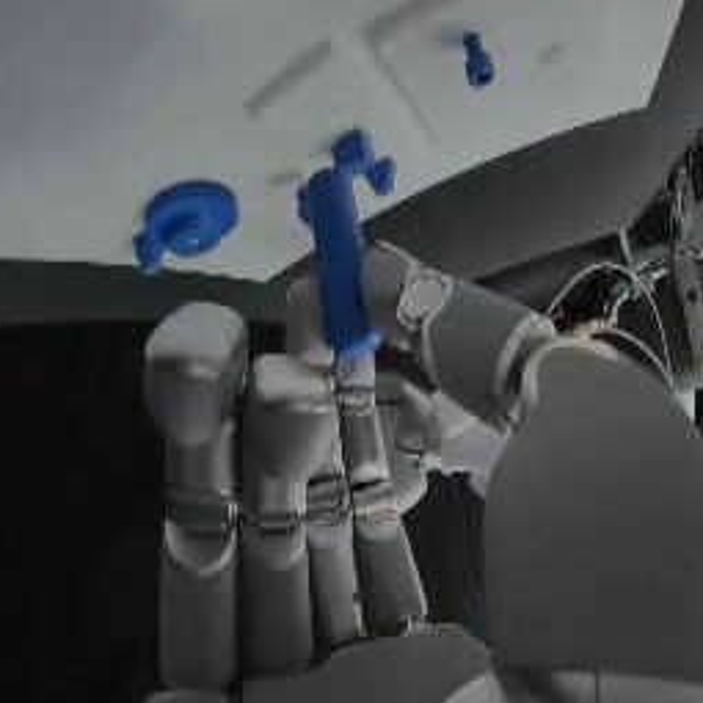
I need the actual distance from the spot at pixel 241,117 to the spot at pixel 227,169, not the on-screen one. Use centimetres. Format: JSON
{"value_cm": 4.1}
The spot at pixel 423,31 — depth in centimetres? Format: JSON
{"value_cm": 14.4}
What is the distance between the camera and the spot at pixel 494,9 in centimetres? Format: JSON
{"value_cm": 13.3}
How far is the spot at pixel 583,219 from me, looking through this camera in centimetres? Format: JSON
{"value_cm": 45.3}
Checking: how far is the spot at pixel 227,169 from my camera right now in centimetres? Format: JSON
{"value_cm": 21.4}
